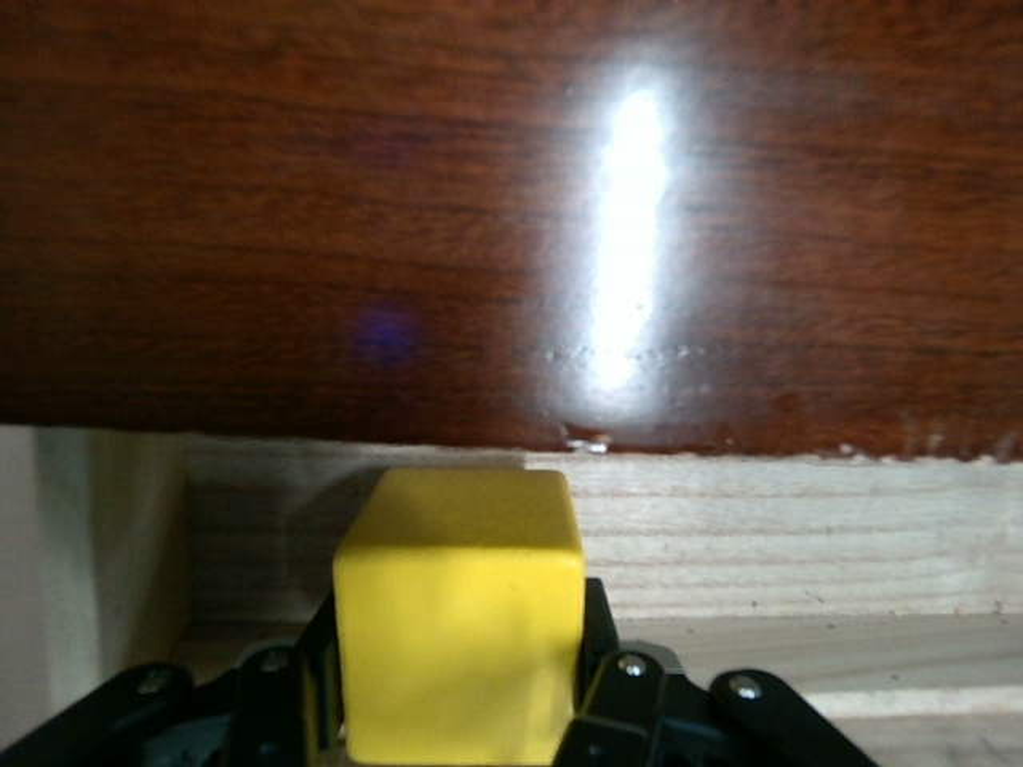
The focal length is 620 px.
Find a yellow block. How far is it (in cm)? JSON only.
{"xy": [459, 579], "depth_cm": 12.0}
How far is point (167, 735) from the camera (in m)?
0.103
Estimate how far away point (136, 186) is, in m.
0.081
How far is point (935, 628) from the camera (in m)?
0.211
